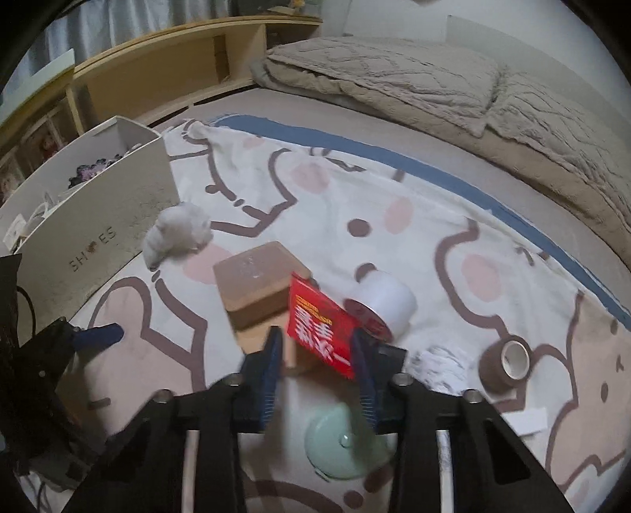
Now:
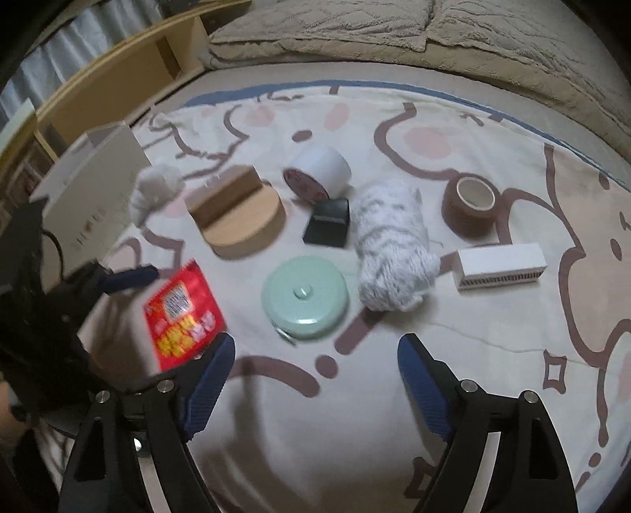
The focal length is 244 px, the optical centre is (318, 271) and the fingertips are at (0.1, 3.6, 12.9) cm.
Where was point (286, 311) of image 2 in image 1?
[328, 457]
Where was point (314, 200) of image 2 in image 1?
[370, 329]
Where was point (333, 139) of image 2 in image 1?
[393, 245]
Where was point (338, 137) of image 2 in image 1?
[398, 244]
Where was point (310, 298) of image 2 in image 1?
[353, 447]
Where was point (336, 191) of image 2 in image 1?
[399, 333]
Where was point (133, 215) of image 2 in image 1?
[147, 253]
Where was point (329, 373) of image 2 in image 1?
[354, 504]
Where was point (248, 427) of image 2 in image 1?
out of view
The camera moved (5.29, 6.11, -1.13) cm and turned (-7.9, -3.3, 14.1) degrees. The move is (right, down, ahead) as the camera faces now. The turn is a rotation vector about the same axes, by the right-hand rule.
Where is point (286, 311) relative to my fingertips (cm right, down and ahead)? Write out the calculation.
Match in image 1: (328, 457)
Lens distortion: too large to triangulate
Estimated depth ≈ 13.2 cm
Right of the camera = (x − centre x) × depth ÷ focal length = (286 − 318) × 13.2 ÷ 244 = -1.7 cm
Down from the camera = (y − centre y) × depth ÷ focal length = (311 − 271) × 13.2 ÷ 244 = 2.2 cm
Offset = (right, down, depth) − fingertips = (-1.7, 2.2, 13.2) − (0.1, 3.6, 12.9) = (-1.8, -1.4, 0.3) cm
Would the fingertips close on that exact spot? maybe
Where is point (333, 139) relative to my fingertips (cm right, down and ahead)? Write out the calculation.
Match in image 1: (393, 245)
Lens distortion: large, but it mostly cancels out here
Without the rotation = (393, 245) rotated by (7.9, 3.3, -14.1) degrees = (398, 189)
Disparity in x = 398 − 333 = 65 px
Pixels from centre = 398 − 318 = 80 px
Depth = (focal length × move right − pixels from centre × move ahead) ÷ disparity = (244 × 5.29 − 80 × (-1.13)) ÷ 65 = (1290.76 − (-90.4)) ÷ 65 = 1381.16 ÷ 65 = 21.2 cm
Right of the camera ≈ 1.5 cm
Down from the camera ≈ -12.9 cm
Offset = (right, down, depth) − fingertips = (1.5, -12.9, 21.2) − (0.1, 3.6, 12.9) = (1.4, -16.5, 8.3) cm
Would the fingertips close on that exact spot? no
